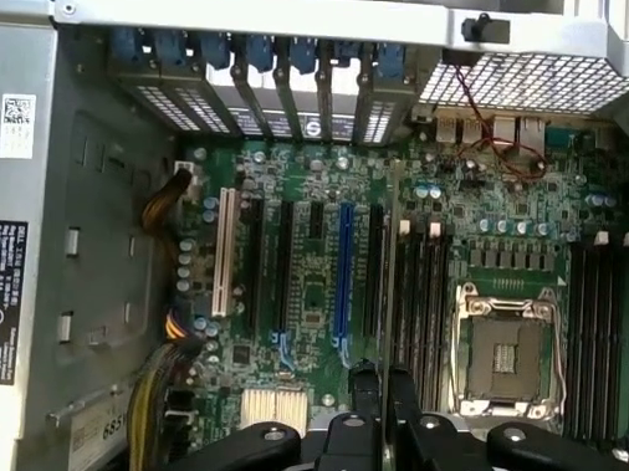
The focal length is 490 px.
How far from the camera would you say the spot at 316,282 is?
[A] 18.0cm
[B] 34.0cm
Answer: B
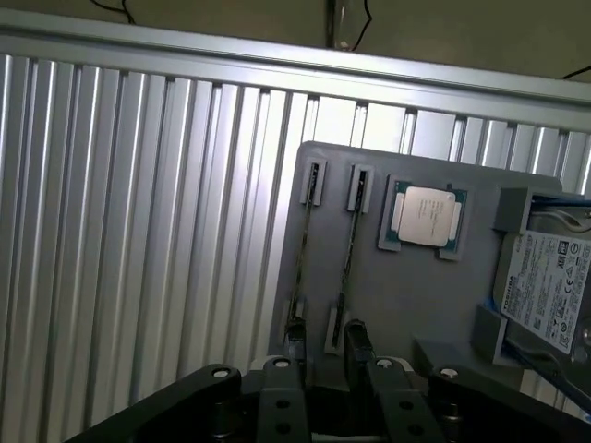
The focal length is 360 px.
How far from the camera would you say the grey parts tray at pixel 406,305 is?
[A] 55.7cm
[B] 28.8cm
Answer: B
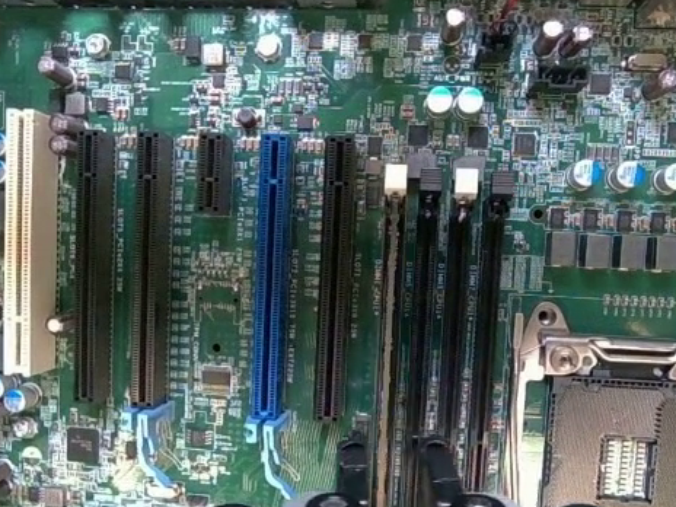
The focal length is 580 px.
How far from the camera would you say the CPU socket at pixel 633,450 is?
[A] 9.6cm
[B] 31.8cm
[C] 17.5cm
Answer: C
